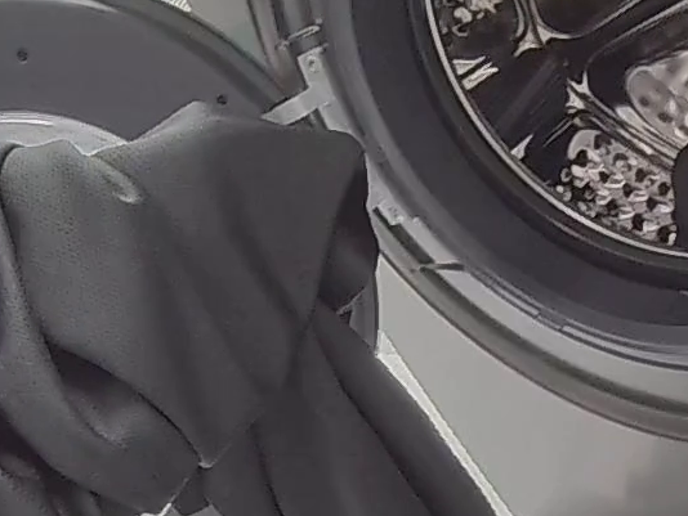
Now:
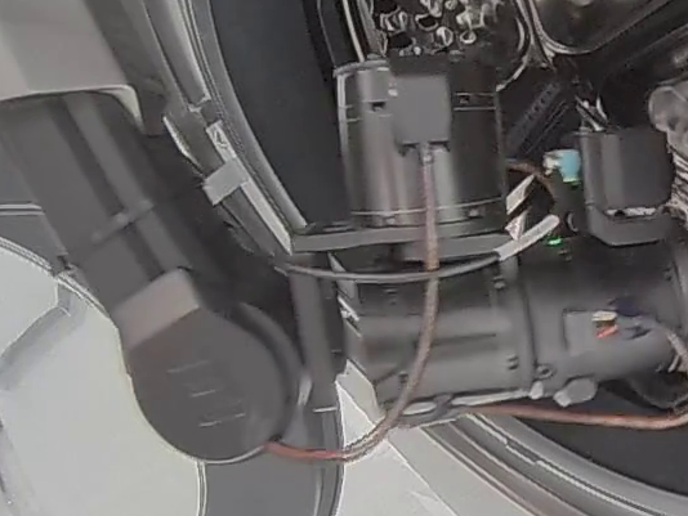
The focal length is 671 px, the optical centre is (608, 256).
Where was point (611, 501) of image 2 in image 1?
[621, 360]
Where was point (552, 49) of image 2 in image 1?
[546, 34]
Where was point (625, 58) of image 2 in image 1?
[611, 41]
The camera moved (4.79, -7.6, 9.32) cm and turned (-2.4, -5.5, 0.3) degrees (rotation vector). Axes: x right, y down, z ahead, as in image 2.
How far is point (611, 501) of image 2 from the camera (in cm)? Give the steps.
Match in image 1: (621, 360)
Lens distortion: too large to triangulate
Estimated depth ≈ 32.9 cm
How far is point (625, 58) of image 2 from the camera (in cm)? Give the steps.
Match in image 1: (611, 41)
Lens distortion: small
Without the rotation = (611, 41) rotated by (2.4, 5.5, -0.3) degrees = (675, 8)
Disparity in x = 675 - 625 = 50 px
Pixels from centre = 675 - 608 = 67 px
Depth = (focal length · move right - pixels from centre · move ahead) / disparity = (671 · 4.79 - 67 · 9.32) / 50 = (3214.09 - 624.44) / 50 = 2589.65 / 50 = 51.8 cm
